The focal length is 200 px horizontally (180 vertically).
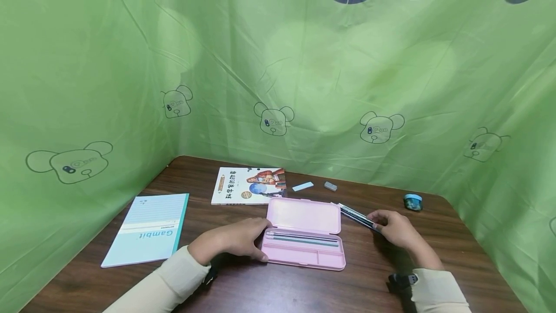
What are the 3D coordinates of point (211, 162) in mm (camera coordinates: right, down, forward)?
(-255, 29, 758)

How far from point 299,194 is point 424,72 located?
492 mm

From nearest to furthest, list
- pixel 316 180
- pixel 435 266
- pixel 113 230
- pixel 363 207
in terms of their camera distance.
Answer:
pixel 435 266, pixel 113 230, pixel 363 207, pixel 316 180

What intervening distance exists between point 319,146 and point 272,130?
6.44 inches

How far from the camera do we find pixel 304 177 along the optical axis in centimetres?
73.1

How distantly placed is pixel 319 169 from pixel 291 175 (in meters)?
0.10

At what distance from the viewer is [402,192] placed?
0.73 metres

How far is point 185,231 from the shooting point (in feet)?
1.72

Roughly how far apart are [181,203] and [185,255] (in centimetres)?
25.9

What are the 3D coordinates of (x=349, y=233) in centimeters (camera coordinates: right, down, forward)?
(19.2, 23.6, 55.4)

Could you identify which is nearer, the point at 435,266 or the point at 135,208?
the point at 435,266

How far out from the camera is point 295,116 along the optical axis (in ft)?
1.95

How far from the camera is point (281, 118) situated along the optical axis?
1.979 feet

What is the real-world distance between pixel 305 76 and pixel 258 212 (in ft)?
1.40

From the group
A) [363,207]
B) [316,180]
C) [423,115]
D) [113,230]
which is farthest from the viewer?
[316,180]

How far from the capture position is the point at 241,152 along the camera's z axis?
72.5 cm

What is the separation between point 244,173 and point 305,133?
0.860ft

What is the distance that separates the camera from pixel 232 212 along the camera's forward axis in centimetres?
57.7

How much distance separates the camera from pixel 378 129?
23.70 inches

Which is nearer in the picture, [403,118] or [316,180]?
[403,118]

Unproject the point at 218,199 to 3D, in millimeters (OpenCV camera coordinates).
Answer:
(-183, 144, 606)

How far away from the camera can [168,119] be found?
25.24 inches

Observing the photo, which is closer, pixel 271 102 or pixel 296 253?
pixel 296 253
